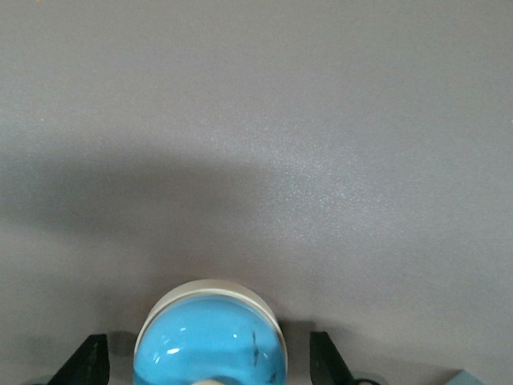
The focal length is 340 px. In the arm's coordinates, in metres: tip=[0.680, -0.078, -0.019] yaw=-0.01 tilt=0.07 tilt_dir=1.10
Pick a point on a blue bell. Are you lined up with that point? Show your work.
Blue bell: at (210, 362)
Going straight down, the gripper lands at: (208, 339)
Offset right in the picture: about 0.002 m
Offset up in the picture: about 0.011 m (as if seen from straight overhead; perspective puts the point's pixel below the landing spot)
Picture right, in the arm's axes = (cos(yaw), sin(yaw)) = (cos(-0.01), sin(-0.01)) = (1.000, -0.010)
Picture up, in the arm's axes = (-sin(yaw), cos(yaw)) = (0.010, 1.000)
Move = offset right * picture right + offset up * picture up = 0.002 * (1.000, -0.010) + 0.011 * (0.010, 1.000) = (0.002, 0.011) m
Goal = tip + move = (0.680, -0.078) + (0.002, 0.011) = (0.682, -0.067) m
Length of the move = sqrt(0.002^2 + 0.011^2) = 0.011 m
Lined up (within 0.02 m)? 0.011 < 0.02, so yes
